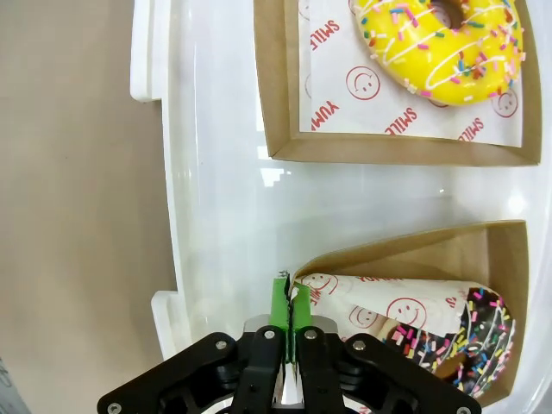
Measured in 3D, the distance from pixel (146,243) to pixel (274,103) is 0.111 meters.
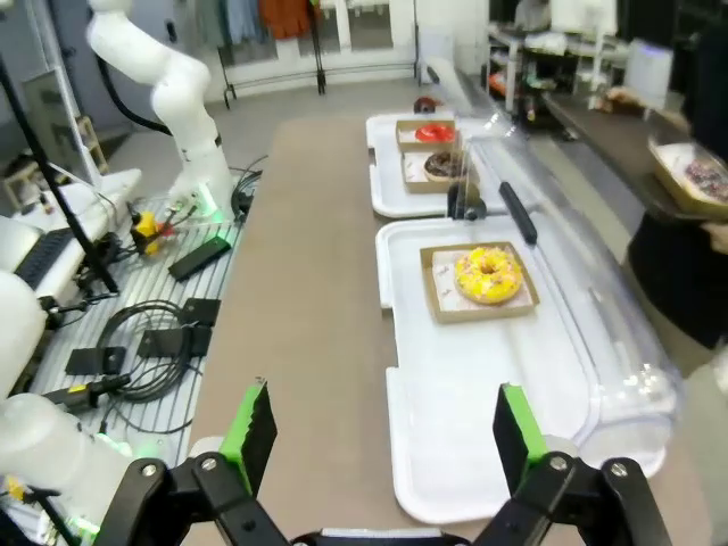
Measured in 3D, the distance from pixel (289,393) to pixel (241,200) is 0.691 meters.
